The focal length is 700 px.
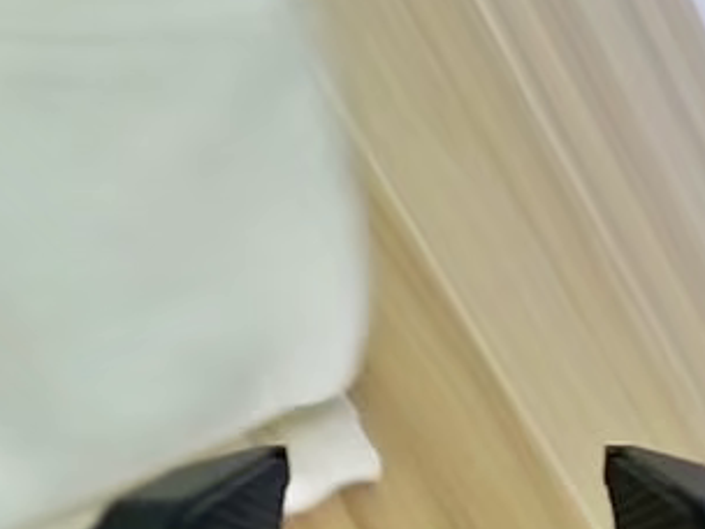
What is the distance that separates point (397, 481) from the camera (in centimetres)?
15.9

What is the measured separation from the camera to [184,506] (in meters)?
0.069

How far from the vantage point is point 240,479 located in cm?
7.9

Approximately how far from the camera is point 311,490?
0.460 ft

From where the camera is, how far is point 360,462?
15.3 cm

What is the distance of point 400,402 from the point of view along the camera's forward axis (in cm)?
17.3

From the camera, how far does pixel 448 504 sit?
0.168 meters

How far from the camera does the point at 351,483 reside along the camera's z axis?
14.8 centimetres
